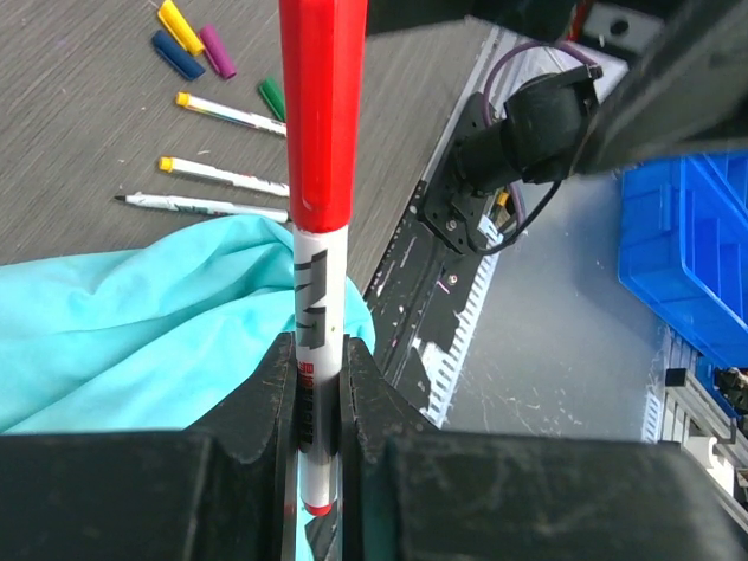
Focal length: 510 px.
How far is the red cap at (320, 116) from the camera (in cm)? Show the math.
Actual size ≈ 1.0 cm
Opposite edges: (287, 116), (358, 116)
Apparent size = 358 - 287 = 71 px
Depth = focal length × actual size / apparent size = 510 × 1.0 / 71 = 7.2 cm
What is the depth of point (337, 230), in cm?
8.8
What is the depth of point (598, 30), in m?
0.169
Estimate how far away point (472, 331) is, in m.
0.511
